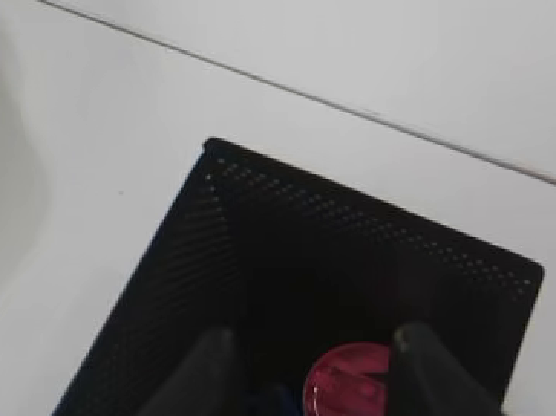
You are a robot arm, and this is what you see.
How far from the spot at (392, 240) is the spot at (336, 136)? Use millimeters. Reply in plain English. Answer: Around 128 mm.
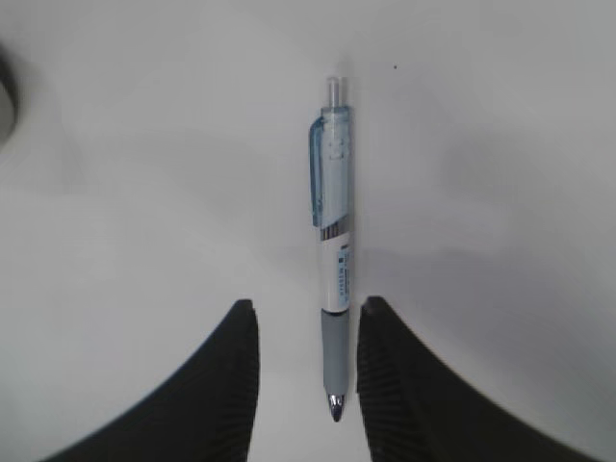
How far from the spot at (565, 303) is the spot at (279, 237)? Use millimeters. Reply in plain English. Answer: Around 117 mm.
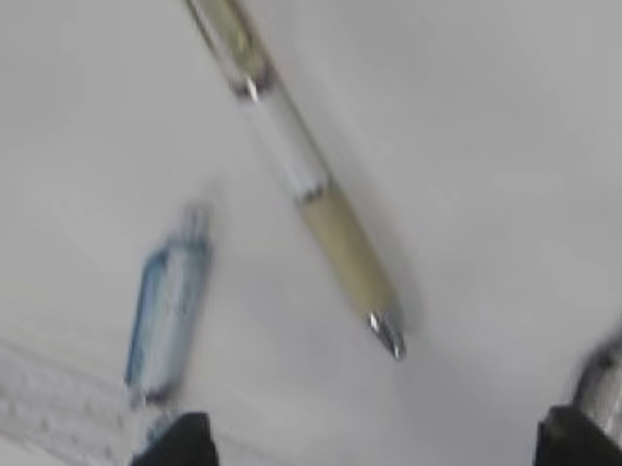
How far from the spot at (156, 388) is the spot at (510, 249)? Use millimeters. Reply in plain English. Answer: Around 107 mm.
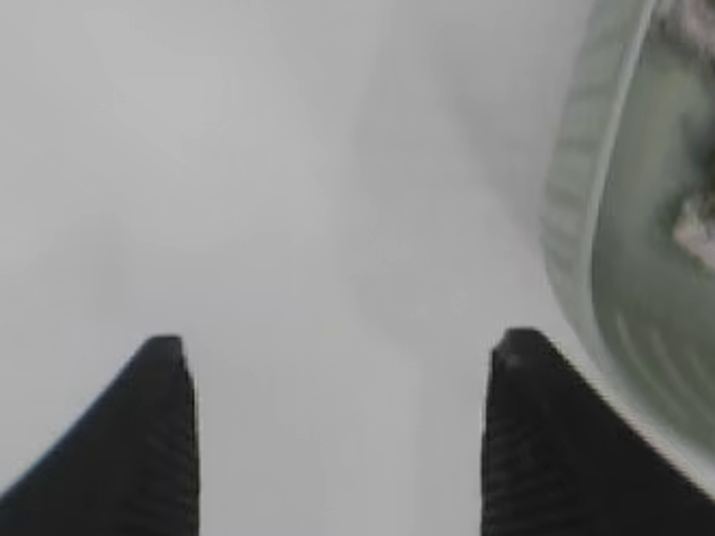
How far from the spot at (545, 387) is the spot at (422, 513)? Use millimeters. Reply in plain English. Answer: Around 193 mm.
